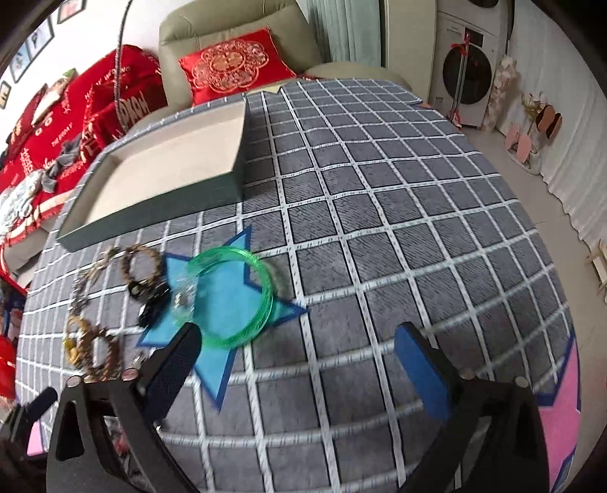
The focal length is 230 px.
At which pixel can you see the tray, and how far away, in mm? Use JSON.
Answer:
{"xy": [159, 204], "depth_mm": 188}

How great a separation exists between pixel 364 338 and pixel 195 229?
0.547 feet

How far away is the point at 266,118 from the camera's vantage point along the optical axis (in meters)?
0.304

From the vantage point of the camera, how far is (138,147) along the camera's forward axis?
1.024 ft

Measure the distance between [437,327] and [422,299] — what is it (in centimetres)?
2.3

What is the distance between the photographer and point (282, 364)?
13.2 cm

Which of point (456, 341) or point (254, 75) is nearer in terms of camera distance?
point (456, 341)

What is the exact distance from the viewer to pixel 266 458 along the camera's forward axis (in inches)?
3.92

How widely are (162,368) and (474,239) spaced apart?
22.8cm

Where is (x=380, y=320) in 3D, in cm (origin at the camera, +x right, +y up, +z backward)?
(5.3, -3.9, -13.9)

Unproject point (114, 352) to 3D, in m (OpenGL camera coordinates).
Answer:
(-0.152, -0.077, -0.137)

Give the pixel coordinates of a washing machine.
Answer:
(468,68)

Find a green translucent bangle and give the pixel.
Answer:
(231, 296)

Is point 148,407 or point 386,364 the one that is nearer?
point 148,407

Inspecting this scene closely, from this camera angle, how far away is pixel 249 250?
0.583 feet

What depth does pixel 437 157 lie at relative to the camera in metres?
0.218

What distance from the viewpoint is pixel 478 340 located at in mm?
118

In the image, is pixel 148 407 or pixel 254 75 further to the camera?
pixel 254 75

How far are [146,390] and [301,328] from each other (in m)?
0.102

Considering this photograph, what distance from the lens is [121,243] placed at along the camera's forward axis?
206 mm
